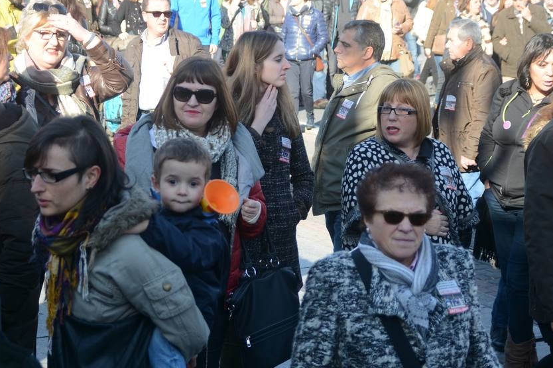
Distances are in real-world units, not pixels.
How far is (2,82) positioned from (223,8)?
12.4 metres

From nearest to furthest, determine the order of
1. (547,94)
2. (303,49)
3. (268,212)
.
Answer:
(268,212), (547,94), (303,49)

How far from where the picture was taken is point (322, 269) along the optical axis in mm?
3130

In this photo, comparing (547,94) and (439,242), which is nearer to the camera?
(439,242)

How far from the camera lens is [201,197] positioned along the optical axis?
11.7ft

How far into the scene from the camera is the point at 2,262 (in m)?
3.72

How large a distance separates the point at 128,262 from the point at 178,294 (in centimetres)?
19

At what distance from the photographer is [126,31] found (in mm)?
13778

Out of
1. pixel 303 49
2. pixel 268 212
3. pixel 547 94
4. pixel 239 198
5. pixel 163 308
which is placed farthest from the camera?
pixel 303 49

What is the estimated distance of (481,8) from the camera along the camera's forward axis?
54.2ft

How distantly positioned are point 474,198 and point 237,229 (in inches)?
105

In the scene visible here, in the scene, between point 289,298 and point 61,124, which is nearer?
point 61,124

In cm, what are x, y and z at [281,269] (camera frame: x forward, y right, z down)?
(419, 2, 38)

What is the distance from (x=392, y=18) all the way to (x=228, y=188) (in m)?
13.5

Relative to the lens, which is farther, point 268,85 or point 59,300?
point 268,85

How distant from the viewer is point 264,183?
469 cm

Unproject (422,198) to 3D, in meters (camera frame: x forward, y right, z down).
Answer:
(3.22, 0.50, 0.05)

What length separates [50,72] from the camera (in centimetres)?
529

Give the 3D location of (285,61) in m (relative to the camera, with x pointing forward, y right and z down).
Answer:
(4.87, 0.05, -0.63)

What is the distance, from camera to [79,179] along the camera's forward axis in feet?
10.1

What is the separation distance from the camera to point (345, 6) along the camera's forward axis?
16972 mm

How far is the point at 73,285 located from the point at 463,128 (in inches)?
199

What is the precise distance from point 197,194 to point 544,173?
1.54 meters
